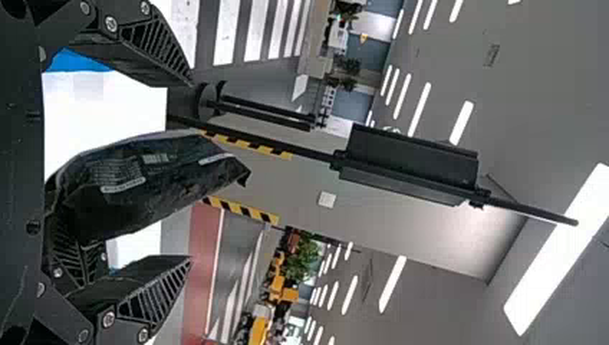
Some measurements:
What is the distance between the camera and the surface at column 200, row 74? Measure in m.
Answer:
Approximately 2.20 meters.
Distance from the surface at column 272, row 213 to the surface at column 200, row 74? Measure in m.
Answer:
Approximately 1.20 meters.
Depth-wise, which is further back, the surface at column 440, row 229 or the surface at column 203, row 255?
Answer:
The surface at column 203, row 255.
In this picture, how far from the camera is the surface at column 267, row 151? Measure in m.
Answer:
Approximately 2.37 meters.
